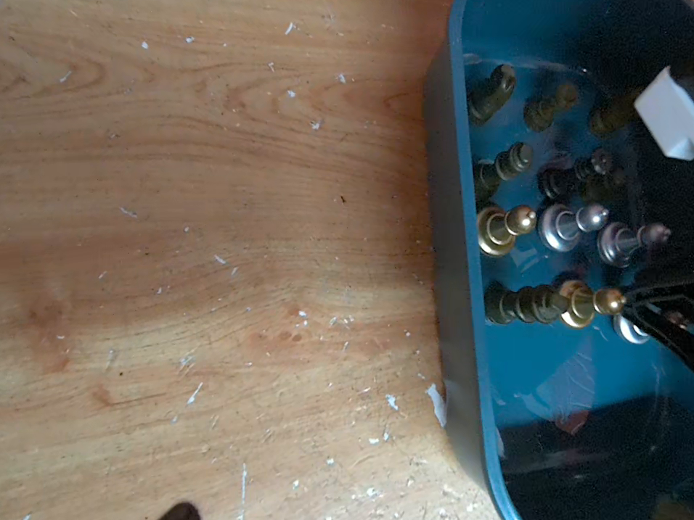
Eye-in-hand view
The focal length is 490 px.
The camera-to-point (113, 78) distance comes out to 22 cm.
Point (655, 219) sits 27 cm from the camera.
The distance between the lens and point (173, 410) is 21 cm.
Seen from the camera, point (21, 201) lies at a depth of 21 cm.
